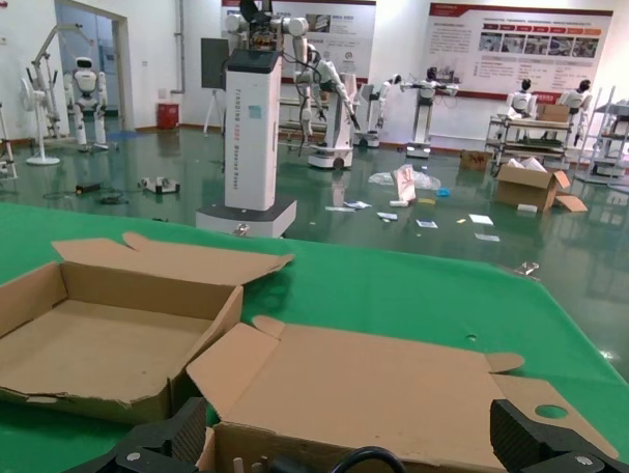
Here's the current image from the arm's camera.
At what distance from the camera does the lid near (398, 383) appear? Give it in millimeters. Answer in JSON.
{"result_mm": 382}

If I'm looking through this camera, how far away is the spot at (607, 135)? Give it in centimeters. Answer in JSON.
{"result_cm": 533.4}

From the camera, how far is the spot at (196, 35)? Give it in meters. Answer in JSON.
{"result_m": 6.834}

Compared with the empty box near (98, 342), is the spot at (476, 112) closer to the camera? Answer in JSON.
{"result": false}

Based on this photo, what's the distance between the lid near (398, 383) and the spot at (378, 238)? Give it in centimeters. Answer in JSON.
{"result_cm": 276.6}

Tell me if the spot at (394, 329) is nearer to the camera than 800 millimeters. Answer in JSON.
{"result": true}

